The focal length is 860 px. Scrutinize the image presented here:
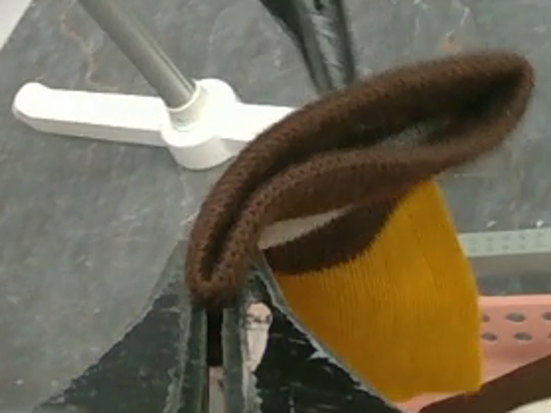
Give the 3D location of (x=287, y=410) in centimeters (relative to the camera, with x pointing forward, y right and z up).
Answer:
(8.0, 0.1, -1.8)

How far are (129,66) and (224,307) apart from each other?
0.59m

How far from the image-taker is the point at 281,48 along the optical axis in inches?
24.05

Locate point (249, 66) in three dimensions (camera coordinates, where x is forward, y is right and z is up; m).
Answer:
(0.613, -0.019, 0.102)

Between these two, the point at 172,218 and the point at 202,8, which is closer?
the point at 172,218

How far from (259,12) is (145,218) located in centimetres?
19.2

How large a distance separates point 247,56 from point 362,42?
0.293 ft

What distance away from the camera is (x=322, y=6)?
0.15 m

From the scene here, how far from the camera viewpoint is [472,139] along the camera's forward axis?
0.416 feet

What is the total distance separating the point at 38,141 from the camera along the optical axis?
66.3 cm

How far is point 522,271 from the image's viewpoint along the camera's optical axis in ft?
1.13

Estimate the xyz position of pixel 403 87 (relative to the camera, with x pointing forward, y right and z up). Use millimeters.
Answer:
(122, 18, 17)

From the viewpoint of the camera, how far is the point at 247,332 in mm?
101

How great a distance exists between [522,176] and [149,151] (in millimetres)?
262

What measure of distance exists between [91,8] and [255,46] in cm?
17.2

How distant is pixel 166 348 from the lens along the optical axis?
9.6 cm

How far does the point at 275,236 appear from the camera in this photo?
131 mm

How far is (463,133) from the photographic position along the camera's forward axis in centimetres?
12.7

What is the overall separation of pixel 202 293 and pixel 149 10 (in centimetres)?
63.4
